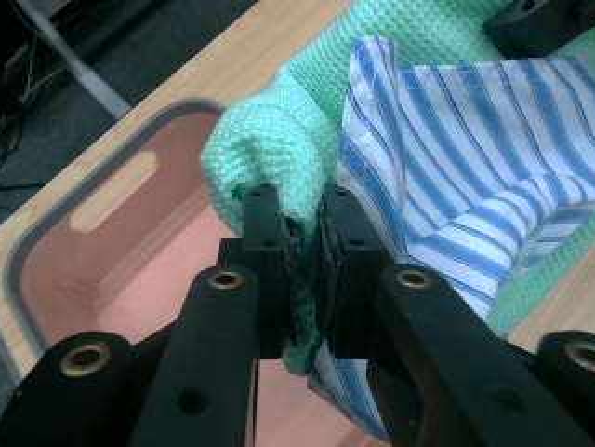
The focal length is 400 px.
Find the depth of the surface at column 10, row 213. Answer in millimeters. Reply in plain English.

It's 1341 mm away.

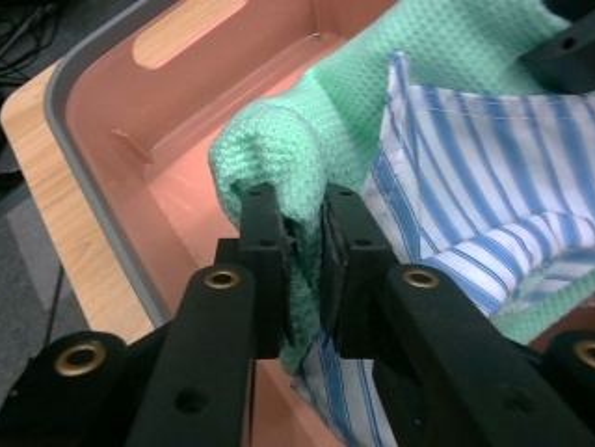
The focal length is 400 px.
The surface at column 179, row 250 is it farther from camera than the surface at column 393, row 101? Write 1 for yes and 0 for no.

1

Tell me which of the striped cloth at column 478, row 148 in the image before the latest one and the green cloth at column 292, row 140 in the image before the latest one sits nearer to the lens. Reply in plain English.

The green cloth.

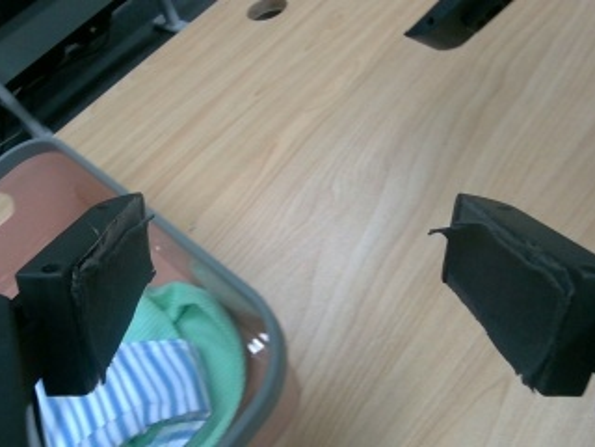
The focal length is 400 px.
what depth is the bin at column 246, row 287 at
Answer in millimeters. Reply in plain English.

About 179 mm from the camera.

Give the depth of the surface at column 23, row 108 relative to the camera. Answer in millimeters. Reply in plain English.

It's about 1467 mm away.

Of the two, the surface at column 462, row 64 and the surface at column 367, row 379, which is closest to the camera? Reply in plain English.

Going with the surface at column 367, row 379.

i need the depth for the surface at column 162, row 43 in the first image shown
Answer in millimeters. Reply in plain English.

The camera is 1591 mm from the surface at column 162, row 43 in the first image shown.

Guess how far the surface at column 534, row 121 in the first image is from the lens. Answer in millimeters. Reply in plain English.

Maybe 118 mm.

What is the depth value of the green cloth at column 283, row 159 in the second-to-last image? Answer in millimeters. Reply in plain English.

97 mm, roughly.

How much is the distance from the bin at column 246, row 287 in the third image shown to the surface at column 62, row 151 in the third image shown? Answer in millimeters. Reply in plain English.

It's about 189 mm.

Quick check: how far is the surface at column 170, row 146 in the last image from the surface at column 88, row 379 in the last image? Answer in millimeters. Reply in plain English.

The distance is about 338 mm.

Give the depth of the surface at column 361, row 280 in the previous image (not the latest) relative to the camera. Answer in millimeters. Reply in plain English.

Roughly 79 mm from the viewpoint.

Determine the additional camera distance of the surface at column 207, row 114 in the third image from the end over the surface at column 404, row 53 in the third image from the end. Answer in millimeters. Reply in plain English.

182 mm, approximately.

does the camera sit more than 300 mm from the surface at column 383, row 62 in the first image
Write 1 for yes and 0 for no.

0

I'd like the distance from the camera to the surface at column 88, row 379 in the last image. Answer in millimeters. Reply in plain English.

It's 72 mm away.

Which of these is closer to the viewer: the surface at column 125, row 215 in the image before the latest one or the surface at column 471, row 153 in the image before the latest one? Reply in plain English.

Going with the surface at column 471, row 153 in the image before the latest one.

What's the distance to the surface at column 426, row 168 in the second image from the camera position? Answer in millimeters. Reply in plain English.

114 mm or so.

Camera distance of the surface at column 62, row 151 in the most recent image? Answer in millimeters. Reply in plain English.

About 272 mm from the camera.

